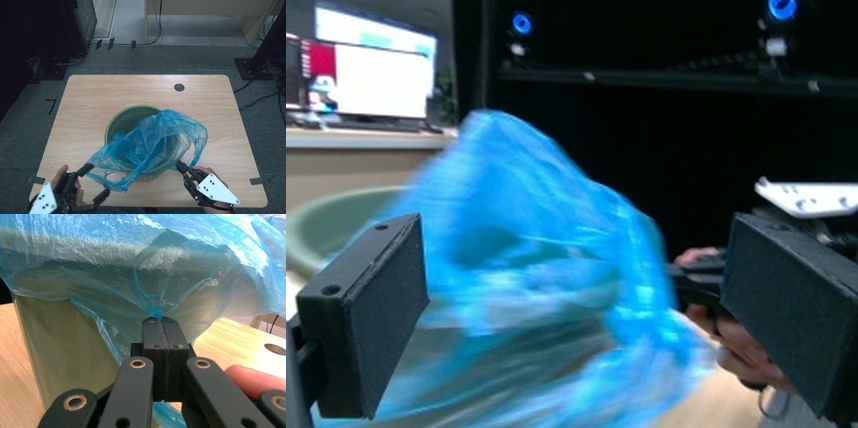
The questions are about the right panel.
Of the spot at pixel <307, 309> and the spot at pixel <626, 163>, the one sitting further away is the spot at pixel <626, 163>.
The spot at pixel <829, 391> sits 0.09 m from the camera.
The range offset of the spot at pixel <329, 58> beyond the spot at pixel <633, 51> is 0.55 m.
How much farther the spot at pixel <583, 21> is than the spot at pixel <762, 168> from the camera: 0.19 m.
